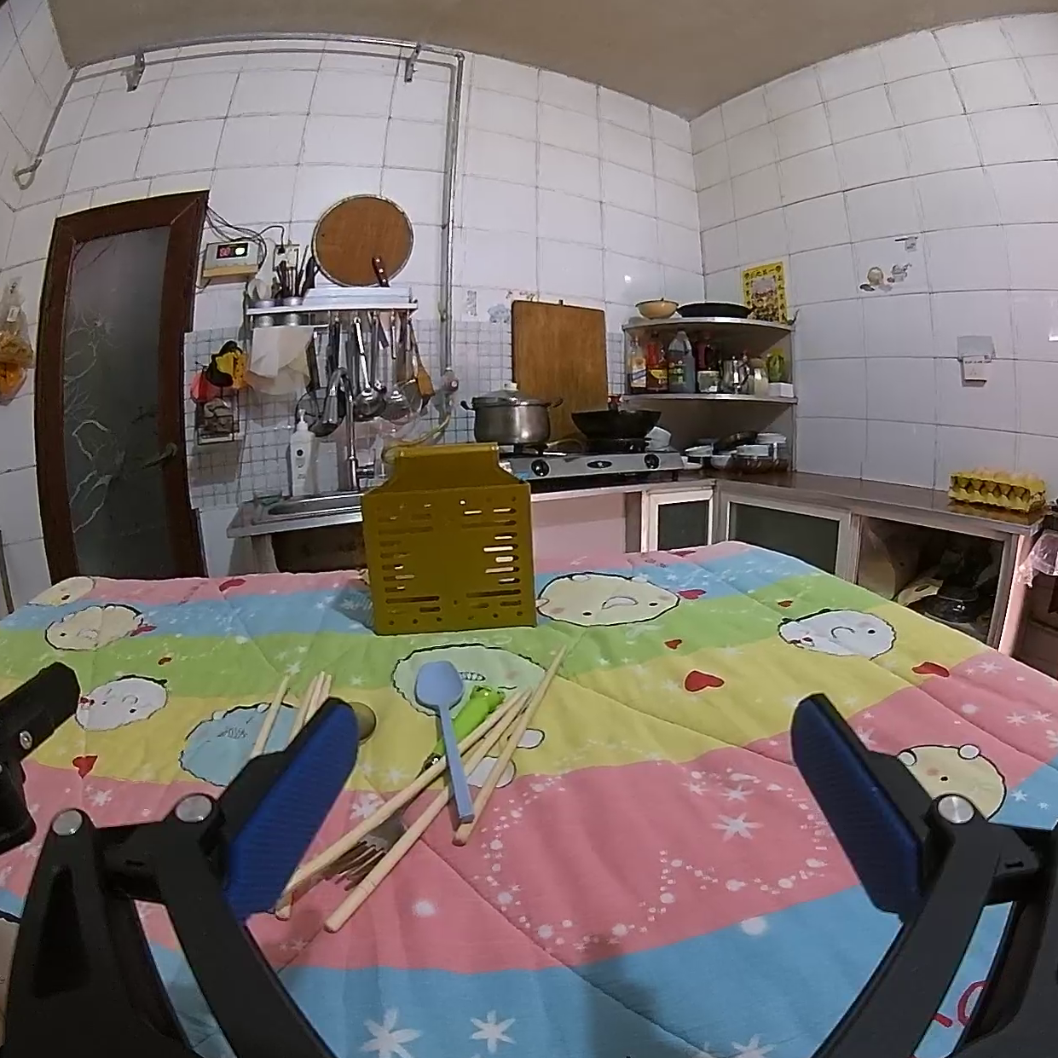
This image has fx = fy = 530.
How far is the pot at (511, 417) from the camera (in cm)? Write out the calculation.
Actual size ≈ 27.1 cm
Opposite edges: (465, 407), (549, 419)
Size in the image = √((549 − 465)² + (419 − 407)²) = 85 px
Distance = focal length × actual size / size in the image = 530 × 27.1 / 85 = 169.0 cm
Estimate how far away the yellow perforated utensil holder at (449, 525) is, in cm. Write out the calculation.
Actual size ≈ 14.9 cm
Opposite edges: (365, 543), (531, 533)
Size in the image = √((531 − 365)² + (543 − 533)²) = 166 px
Distance = focal length × actual size / size in the image = 530 × 14.9 / 166 = 47.6 cm
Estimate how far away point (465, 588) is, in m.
0.463
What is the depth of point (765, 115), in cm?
176.6
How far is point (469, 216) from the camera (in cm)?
171.1
